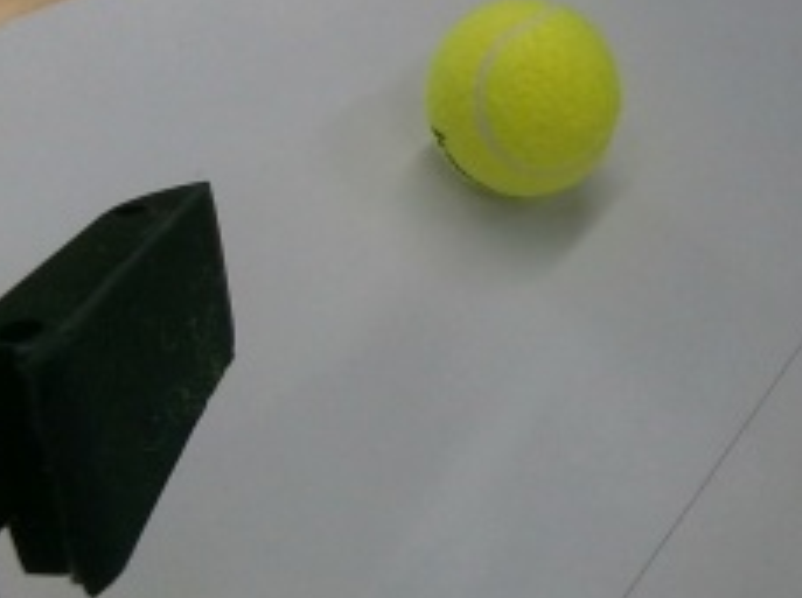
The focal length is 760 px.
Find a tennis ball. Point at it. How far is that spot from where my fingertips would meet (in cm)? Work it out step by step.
Where the fingertips would meet: at (527, 257), depth ≈ 10.8 cm
Tennis ball: at (523, 75), depth ≈ 23.1 cm
Forward = object depth − fingertip depth = 23.1 − 10.8 = 12.3 cm
Right of the fingertips ≈ 0.4 cm
Down from the fingertips ≈ -6.1 cm
Total distance = √(forward² + right² + down²) = √(12.3² + 0.4² + (-6.1)²) = 13.7 cm
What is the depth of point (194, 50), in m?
0.299
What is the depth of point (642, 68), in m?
0.339
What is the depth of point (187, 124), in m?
0.275
